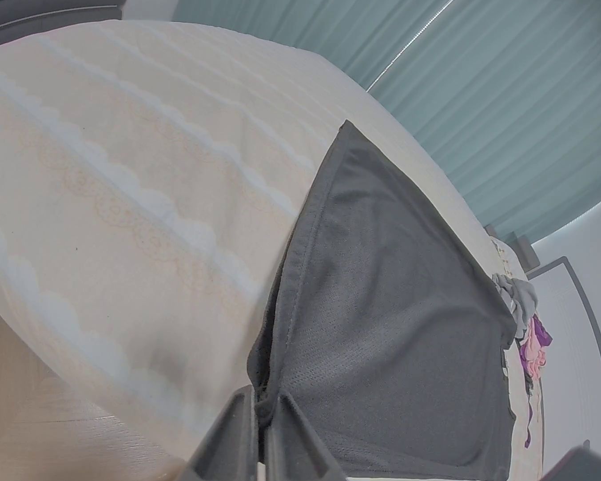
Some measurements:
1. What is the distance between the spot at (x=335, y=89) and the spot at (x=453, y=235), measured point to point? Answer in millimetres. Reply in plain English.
The distance of the spot at (x=335, y=89) from the spot at (x=453, y=235) is about 482 mm.
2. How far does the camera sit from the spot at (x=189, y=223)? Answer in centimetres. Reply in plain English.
In camera coordinates, the spot at (x=189, y=223) has a depth of 11.8 cm.
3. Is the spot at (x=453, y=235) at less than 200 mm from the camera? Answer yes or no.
No
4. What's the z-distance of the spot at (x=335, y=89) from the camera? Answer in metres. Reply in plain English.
The z-distance from the camera to the spot at (x=335, y=89) is 0.597 m.
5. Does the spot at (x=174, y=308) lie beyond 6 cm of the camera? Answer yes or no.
Yes
